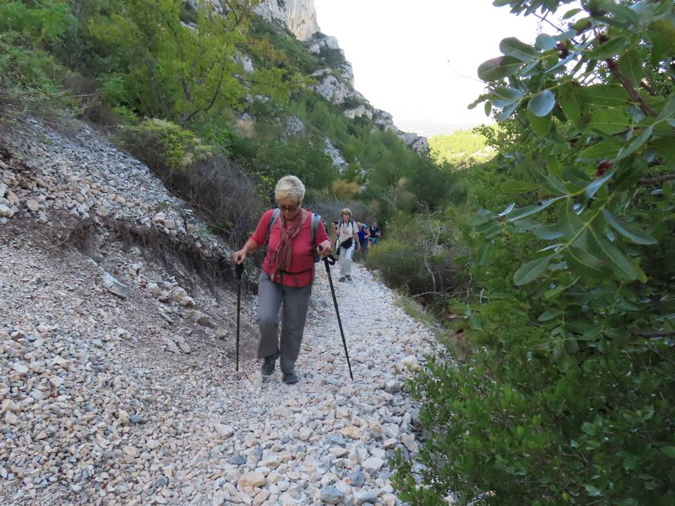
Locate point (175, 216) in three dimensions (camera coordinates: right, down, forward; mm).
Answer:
(-2356, -534, 6499)

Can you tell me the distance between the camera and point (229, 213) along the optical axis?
7.56m

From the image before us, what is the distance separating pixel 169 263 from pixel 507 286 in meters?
4.56

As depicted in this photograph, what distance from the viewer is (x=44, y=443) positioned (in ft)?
9.47

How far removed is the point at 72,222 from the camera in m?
4.99

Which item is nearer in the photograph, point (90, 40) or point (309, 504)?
point (309, 504)

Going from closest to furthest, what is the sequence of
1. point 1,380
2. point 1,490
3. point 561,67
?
point 561,67, point 1,490, point 1,380

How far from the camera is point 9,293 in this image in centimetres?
381

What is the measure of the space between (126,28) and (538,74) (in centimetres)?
973

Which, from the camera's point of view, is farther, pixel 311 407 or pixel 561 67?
pixel 311 407

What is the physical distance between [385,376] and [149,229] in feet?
11.9

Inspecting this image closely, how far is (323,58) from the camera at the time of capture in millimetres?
66527

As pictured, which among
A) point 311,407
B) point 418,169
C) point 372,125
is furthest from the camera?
point 372,125

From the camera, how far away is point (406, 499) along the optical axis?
1.60 m

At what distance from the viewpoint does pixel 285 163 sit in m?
12.1

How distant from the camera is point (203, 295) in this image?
237 inches

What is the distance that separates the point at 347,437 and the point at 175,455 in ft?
4.14

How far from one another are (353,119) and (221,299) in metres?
46.7

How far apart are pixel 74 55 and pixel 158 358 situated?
811 centimetres

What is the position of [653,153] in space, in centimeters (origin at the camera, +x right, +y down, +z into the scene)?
(61, -19, 89)

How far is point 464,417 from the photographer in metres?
1.79

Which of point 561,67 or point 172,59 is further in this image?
point 172,59

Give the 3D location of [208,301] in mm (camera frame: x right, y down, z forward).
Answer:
(-1720, 649, 5969)
